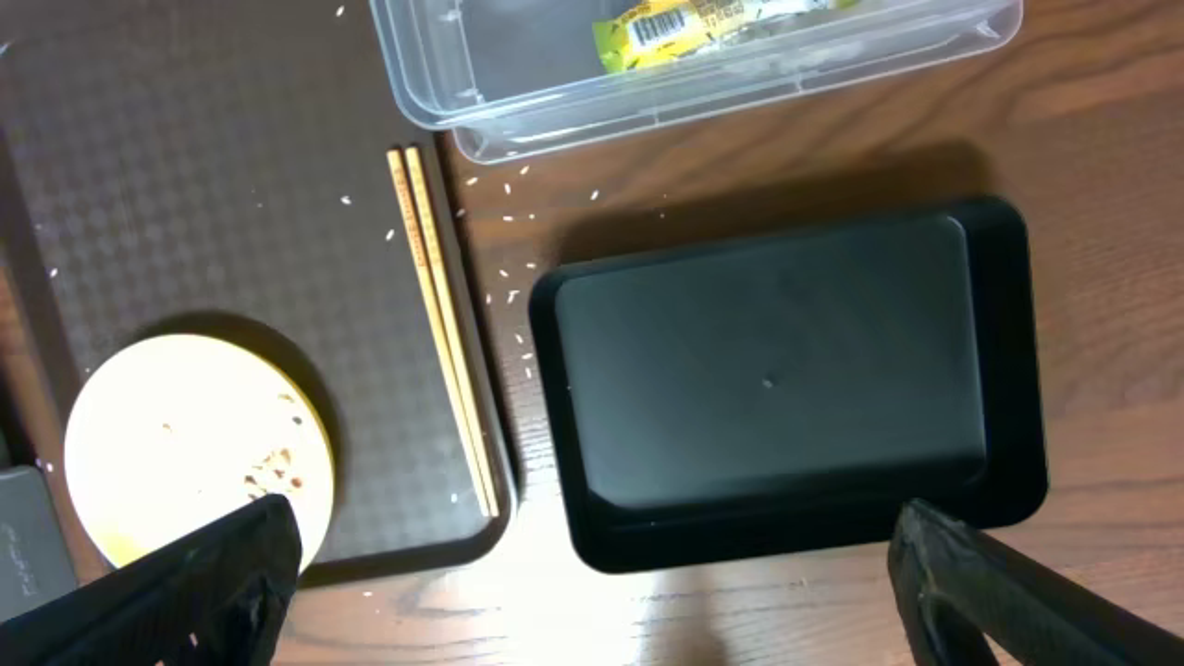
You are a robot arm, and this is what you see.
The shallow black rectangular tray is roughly 191 millimeters across.
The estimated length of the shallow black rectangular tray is 275 millimeters.
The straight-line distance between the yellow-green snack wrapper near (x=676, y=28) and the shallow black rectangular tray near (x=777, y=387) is 213 millimeters.
